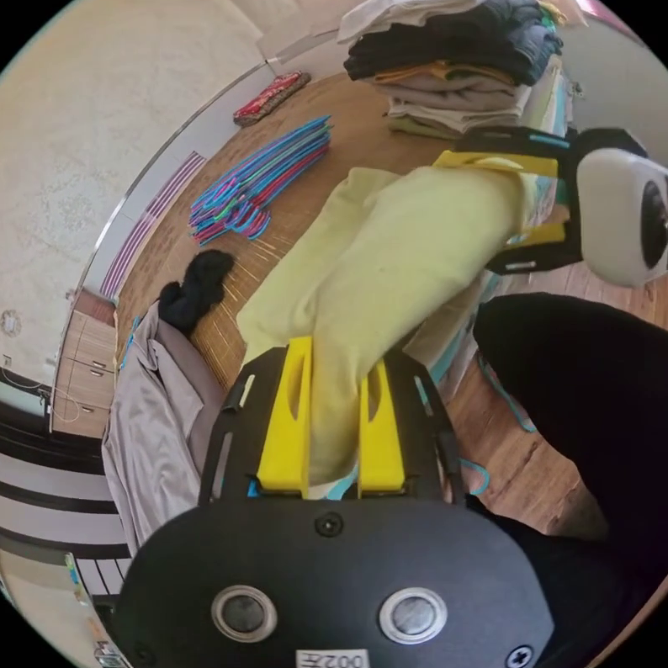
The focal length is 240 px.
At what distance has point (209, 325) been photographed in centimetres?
47.2

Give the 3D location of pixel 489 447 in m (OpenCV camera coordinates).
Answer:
(0.496, 0.364, 0.613)

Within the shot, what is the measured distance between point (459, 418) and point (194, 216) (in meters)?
1.042

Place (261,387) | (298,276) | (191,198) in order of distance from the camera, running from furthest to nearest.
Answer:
1. (191,198)
2. (298,276)
3. (261,387)

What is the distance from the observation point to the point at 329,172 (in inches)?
18.75

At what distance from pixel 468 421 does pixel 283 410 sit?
0.792m

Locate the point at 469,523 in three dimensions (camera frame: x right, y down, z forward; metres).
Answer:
(0.033, 0.047, 0.042)

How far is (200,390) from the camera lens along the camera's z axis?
0.360 meters

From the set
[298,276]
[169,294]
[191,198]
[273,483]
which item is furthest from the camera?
[191,198]

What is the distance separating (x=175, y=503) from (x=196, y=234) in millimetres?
720

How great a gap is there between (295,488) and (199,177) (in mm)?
1903

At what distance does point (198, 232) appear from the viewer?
0.636m

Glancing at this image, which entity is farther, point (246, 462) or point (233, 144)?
point (233, 144)

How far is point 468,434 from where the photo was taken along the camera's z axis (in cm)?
65.9

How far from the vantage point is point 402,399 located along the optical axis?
0.276 feet

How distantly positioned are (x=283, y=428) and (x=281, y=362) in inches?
1.34

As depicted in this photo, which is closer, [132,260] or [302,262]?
[302,262]

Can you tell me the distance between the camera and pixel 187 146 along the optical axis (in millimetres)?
1269

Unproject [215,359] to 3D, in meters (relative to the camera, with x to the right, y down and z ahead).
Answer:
(-0.225, 0.048, 0.420)

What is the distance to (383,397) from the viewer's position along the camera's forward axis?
8.5 cm

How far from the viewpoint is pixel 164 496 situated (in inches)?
12.21

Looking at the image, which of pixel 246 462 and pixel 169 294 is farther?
pixel 169 294

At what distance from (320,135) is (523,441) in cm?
103.2
